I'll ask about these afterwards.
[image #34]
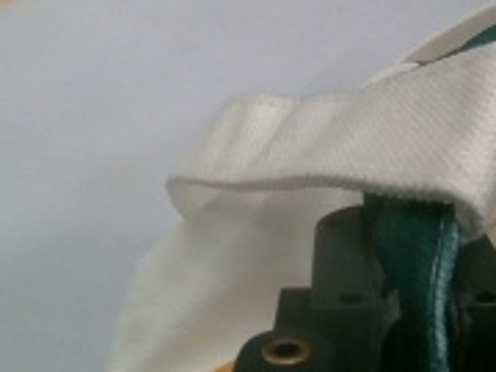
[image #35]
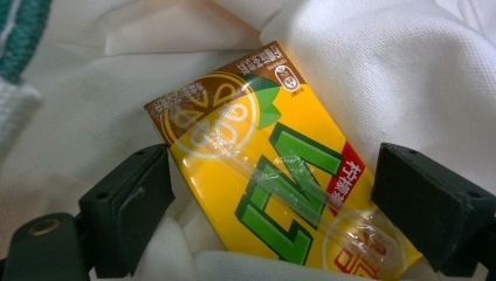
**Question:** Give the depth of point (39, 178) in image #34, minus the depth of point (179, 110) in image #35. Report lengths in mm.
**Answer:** 211 mm.

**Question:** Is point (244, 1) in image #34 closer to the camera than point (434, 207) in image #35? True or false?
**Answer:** False.

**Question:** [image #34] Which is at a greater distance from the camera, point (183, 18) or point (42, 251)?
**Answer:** Point (183, 18).

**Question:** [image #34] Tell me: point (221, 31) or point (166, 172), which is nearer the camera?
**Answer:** Point (166, 172).

